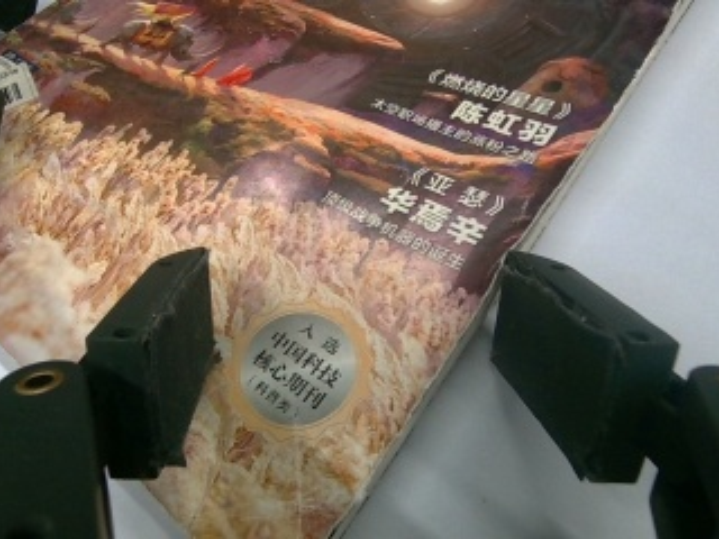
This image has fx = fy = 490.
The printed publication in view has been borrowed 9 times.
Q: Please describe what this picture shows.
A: The picture shows an illustrated Chinese publication lying on a pale surface, with the two jaws of a gripper positioned at either side of the view.
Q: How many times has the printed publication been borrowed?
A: 9 times
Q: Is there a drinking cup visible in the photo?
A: No, there is no drinking cup visible in the photo.
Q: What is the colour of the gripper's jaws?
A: Black
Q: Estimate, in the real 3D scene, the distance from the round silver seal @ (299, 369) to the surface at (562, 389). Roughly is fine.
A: roughly 47 mm
